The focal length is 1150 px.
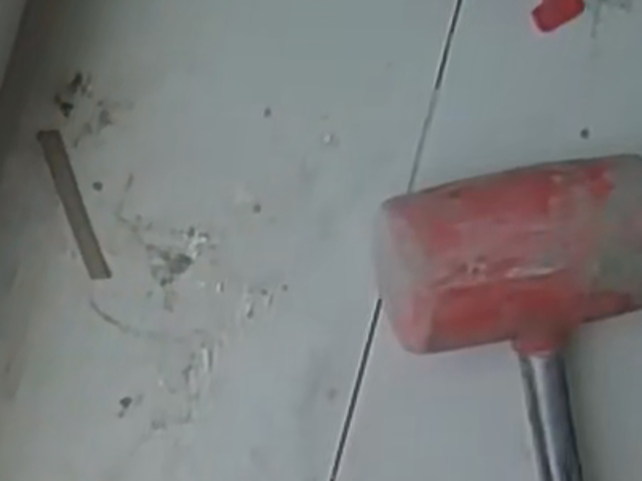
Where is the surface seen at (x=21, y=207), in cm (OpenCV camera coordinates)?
(-13.3, -1.5, 51.1)

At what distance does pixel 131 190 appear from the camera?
521mm

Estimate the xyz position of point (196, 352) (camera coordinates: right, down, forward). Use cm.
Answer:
(-5.6, 5.1, 52.2)

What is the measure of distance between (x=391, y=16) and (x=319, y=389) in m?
0.179

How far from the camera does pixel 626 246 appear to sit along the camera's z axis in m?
0.480

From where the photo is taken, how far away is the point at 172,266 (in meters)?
0.523

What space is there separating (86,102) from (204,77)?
0.055 meters

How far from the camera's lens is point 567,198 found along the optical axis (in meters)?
0.481

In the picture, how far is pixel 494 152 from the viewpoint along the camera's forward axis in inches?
21.60

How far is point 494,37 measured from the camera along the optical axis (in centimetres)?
55.2

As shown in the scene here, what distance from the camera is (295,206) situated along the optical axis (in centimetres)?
53.2

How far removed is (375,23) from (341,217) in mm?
95

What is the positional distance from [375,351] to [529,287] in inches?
3.53

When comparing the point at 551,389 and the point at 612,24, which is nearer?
the point at 551,389

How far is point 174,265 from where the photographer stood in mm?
523

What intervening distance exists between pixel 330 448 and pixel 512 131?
0.174 meters

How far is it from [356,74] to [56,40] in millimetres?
139

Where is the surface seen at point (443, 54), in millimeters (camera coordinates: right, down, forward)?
(59, -89, 549)

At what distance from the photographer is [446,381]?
1.739 feet
